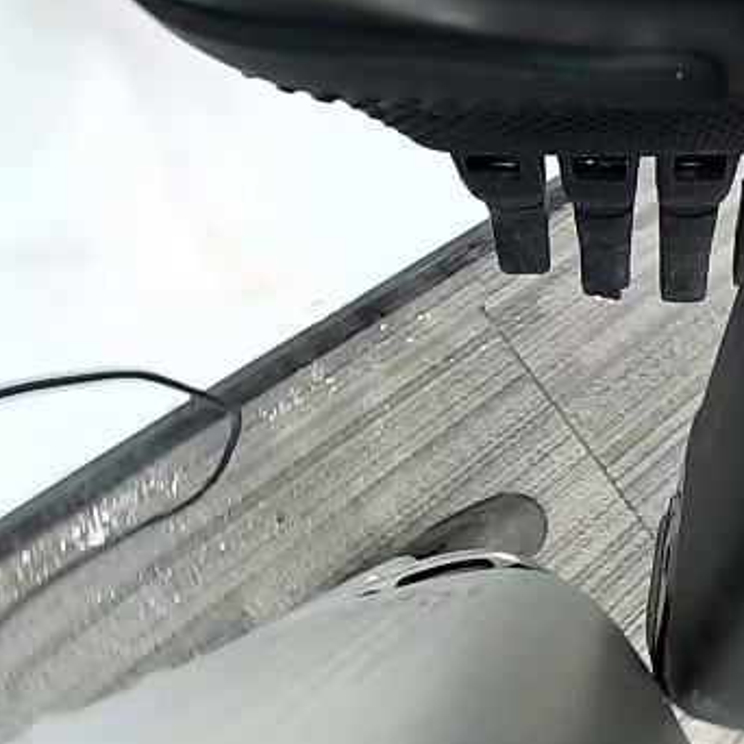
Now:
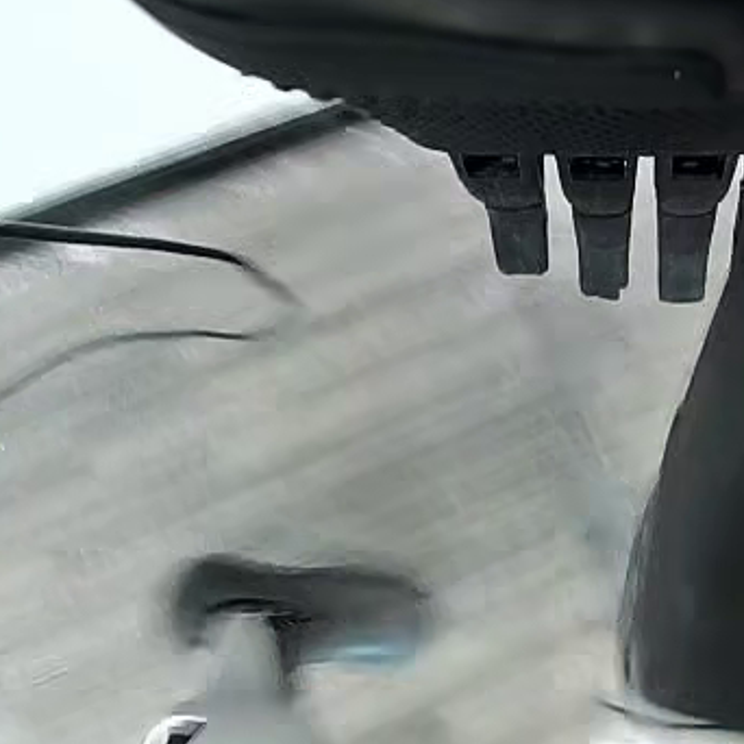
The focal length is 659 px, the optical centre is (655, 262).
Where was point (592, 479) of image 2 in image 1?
hidden
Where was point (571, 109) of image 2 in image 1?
on the gripper
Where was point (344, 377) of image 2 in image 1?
[401, 569]
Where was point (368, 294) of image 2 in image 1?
[401, 476]
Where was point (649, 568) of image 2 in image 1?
on the gripper
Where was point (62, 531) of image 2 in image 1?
out of view
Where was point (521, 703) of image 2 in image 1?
out of view
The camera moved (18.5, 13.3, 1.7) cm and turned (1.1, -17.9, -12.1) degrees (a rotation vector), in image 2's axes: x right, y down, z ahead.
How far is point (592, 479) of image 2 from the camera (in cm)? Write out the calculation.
Match in image 1: hidden, so can't triangulate
Depth ~ 55.1 cm
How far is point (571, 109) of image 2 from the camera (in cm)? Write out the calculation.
Match in image 1: it moves with the camera, so can't triangulate
Depth ~ 7.6 cm
